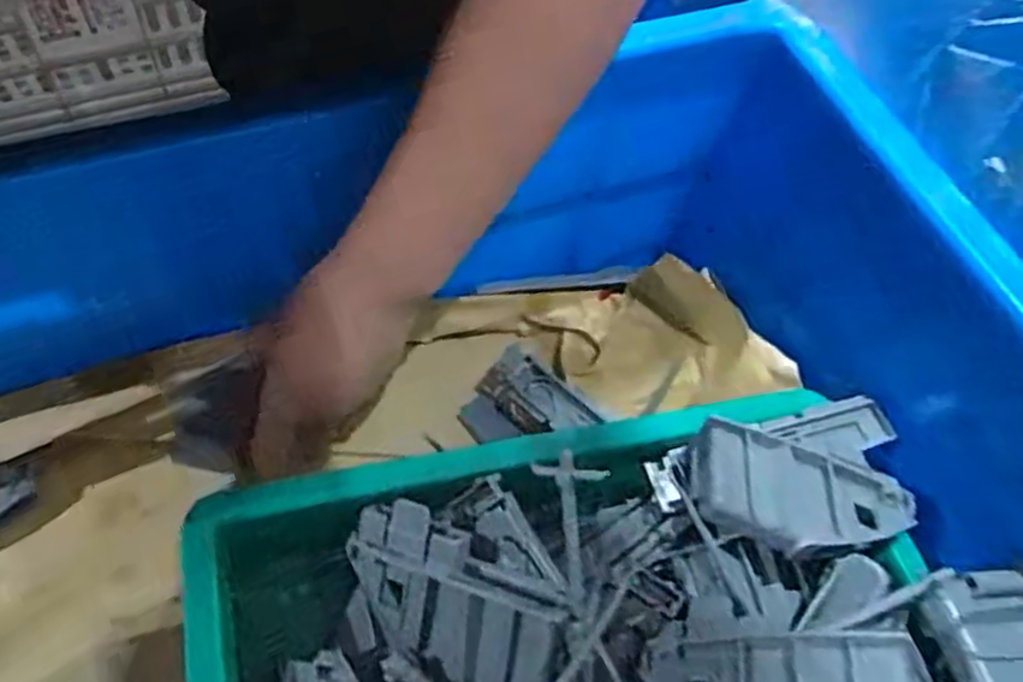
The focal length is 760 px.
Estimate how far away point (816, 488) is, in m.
0.33
